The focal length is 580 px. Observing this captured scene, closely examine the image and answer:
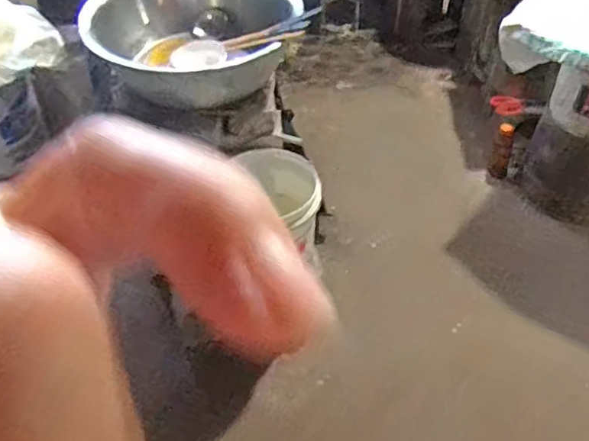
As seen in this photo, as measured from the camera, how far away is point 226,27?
150.0cm

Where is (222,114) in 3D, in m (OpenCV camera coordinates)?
(-0.167, -0.255, 1.359)

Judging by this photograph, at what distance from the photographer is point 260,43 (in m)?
1.34

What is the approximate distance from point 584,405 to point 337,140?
109.8 cm

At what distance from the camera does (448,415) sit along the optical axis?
4.744 ft

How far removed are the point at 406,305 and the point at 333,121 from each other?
2.488ft

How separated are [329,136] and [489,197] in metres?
0.59

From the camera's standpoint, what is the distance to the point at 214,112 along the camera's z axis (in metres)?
1.35

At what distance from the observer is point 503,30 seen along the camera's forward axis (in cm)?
144.9

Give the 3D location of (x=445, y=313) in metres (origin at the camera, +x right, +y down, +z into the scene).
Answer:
(0.419, 0.251, 1.598)

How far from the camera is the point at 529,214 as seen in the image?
1.72 meters

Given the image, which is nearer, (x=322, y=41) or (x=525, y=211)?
(x=525, y=211)

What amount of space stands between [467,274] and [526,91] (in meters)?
0.66

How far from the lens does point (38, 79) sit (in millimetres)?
1693

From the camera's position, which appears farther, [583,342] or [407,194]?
[407,194]

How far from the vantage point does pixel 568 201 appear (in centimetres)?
164.0

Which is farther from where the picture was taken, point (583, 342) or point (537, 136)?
point (537, 136)

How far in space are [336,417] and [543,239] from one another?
790 millimetres

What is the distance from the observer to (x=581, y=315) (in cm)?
158.4

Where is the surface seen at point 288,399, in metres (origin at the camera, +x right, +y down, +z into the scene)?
(-0.012, 0.434, 1.454)

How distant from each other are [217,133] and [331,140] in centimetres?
71.6

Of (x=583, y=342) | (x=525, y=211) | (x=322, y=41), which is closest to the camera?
(x=583, y=342)

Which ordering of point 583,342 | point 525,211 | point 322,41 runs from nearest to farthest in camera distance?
point 583,342
point 525,211
point 322,41
